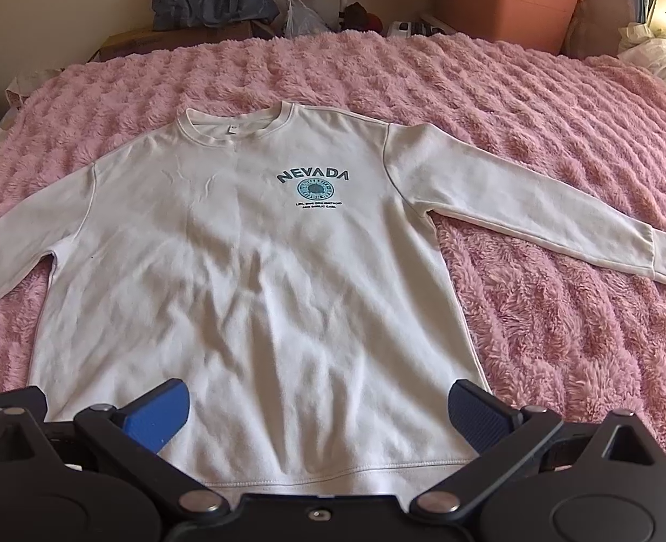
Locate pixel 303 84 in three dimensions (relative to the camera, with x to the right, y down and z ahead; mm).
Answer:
(-56, -367, 731)

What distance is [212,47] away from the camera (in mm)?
952

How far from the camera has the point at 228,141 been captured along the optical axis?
1.984 ft

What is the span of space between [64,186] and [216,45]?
65.5 cm

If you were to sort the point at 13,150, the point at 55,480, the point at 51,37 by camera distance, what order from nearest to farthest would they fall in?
the point at 55,480 < the point at 13,150 < the point at 51,37

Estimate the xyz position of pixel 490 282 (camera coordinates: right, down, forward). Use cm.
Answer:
(18.4, 1.2, 44.6)

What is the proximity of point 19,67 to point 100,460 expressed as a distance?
2350 mm

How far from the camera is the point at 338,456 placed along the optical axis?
1.036ft

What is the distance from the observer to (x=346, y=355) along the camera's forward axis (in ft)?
1.248

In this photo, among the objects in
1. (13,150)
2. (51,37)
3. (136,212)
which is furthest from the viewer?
(51,37)

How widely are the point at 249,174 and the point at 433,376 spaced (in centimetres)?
36.7

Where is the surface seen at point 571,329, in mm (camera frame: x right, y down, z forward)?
(280, 64, 410)

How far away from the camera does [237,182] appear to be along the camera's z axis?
0.538 m

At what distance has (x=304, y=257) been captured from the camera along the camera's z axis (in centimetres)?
45.7

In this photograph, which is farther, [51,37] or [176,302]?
[51,37]

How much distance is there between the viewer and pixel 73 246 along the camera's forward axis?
0.461 m

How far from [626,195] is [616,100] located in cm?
51.6

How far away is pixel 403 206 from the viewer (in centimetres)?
52.1

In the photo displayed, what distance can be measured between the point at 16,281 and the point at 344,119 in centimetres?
56.3

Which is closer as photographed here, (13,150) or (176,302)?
(176,302)

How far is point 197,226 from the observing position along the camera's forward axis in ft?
1.587

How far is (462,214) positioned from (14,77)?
2283mm

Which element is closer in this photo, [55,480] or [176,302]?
[55,480]
